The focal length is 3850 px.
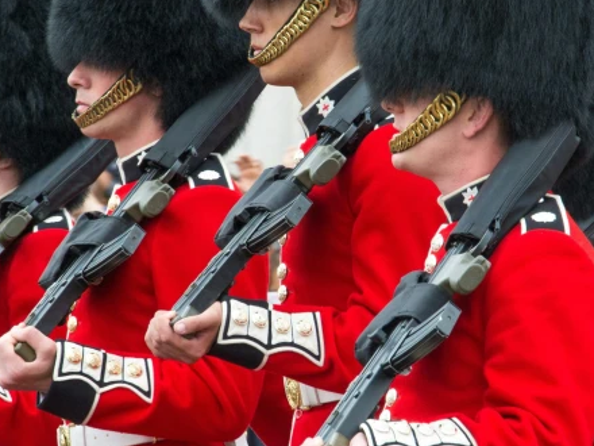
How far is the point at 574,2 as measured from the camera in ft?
20.8

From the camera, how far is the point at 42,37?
984 centimetres

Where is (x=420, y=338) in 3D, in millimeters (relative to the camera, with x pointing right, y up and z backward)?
(183, -171, -5699)

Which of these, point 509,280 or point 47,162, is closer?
point 509,280

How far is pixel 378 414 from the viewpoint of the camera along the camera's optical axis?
6410mm

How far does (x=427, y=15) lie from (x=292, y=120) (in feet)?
33.0

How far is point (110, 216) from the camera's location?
25.5ft

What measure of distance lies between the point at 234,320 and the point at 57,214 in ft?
8.22

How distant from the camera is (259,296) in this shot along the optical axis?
7.71 m

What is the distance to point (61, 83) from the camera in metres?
9.71

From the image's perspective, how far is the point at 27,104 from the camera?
9.50m

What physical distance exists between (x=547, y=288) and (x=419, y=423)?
1.03 feet

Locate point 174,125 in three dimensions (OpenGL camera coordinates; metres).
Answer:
(-0.26, 0.21, -8.10)

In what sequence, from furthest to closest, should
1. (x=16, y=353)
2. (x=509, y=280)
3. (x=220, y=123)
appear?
1. (x=220, y=123)
2. (x=16, y=353)
3. (x=509, y=280)

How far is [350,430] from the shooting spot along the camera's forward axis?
5492 mm

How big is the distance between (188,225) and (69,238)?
0.29 metres

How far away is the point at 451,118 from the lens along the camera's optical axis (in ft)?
20.6

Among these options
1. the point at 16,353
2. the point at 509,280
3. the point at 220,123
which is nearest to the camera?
the point at 509,280

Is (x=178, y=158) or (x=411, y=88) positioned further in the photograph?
(x=178, y=158)

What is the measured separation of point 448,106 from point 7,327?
8.63 feet

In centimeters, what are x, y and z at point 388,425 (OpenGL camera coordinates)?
(13, -29, -550)

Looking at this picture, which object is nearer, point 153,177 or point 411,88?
point 411,88

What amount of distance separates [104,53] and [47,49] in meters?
0.97
